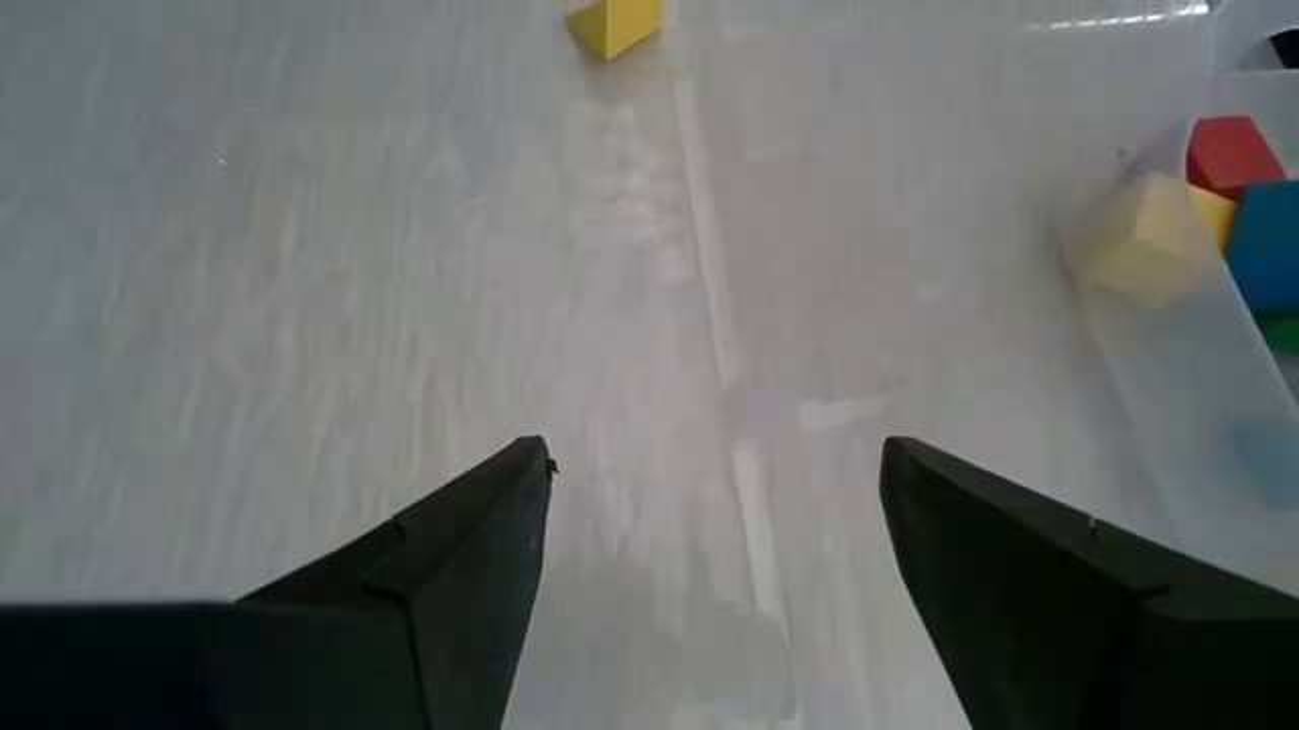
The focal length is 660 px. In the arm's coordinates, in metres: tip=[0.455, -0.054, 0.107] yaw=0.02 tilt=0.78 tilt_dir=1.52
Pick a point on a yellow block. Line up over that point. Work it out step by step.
Yellow block: at (605, 31)
Spot straight below the gripper: (661, 564)
Error right in the picture ≈ -0.023 m
Error up in the picture ≈ 0.200 m
Picture right, in the arm's axes = (cos(yaw), sin(yaw)) = (cos(0.02), sin(0.02)) = (1.000, 0.020)
Picture up, in the arm's axes = (-sin(yaw), cos(yaw)) = (-0.020, 1.000)
Move = error right * picture right + error up * picture up = -0.023 * (1.000, 0.020) + 0.200 * (-0.020, 1.000) = (-0.027, 0.200) m
Goal = tip + move = (0.455, -0.054) + (-0.027, 0.200) = (0.428, 0.146) m
Distance to move = sqrt((-0.027)^2 + 0.200^2) = 0.202 m
Lined up to begin with (within 0.02 m)? 0.202 >= 0.02, so no
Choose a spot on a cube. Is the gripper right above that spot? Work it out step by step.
Cube: at (1233, 161)
Spot straight below the gripper: (661, 564)
Error right in the picture ≈ 0.199 m
Error up in the picture ≈ 0.132 m
Picture right, in the arm's axes = (cos(yaw), sin(yaw)) = (cos(0.02), sin(0.02)) = (1.000, 0.020)
Picture up, in the arm's axes = (-sin(yaw), cos(yaw)) = (-0.020, 1.000)
Move = error right * picture right + error up * picture up = 0.199 * (1.000, 0.020) + 0.132 * (-0.020, 1.000) = (0.196, 0.136) m
Goal = tip + move = (0.455, -0.054) + (0.196, 0.136) = (0.651, 0.082) m
Distance to move = sqrt(0.196^2 + 0.136^2) = 0.239 m
Lined up (within 0.02 m)? 0.239 >= 0.02, so no
